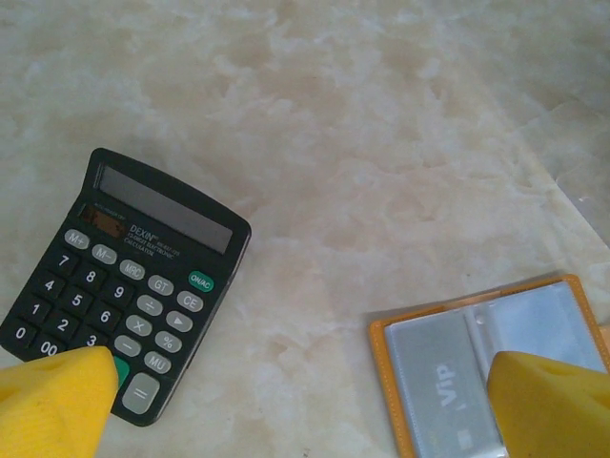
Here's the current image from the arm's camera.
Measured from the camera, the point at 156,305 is 234 millimetres away.
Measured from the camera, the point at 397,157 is 295 millimetres away.
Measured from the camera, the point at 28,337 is 233 millimetres away.
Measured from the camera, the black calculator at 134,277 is 237 millimetres away.
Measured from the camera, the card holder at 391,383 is 243 millimetres away.
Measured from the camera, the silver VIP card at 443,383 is 242 millimetres away.
